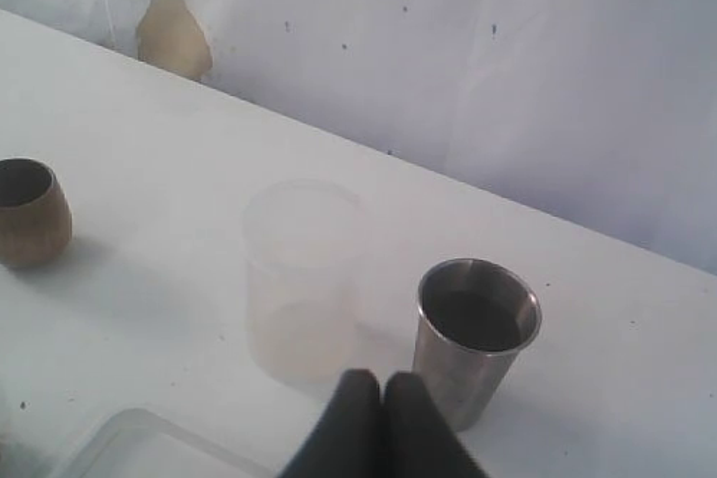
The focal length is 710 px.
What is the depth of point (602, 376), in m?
0.628
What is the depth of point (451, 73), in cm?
77.4
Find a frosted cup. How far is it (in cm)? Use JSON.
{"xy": [305, 227], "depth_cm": 55.4}
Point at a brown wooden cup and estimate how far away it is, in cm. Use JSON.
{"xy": [20, 213], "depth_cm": 58.3}
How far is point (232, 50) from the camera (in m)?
0.870
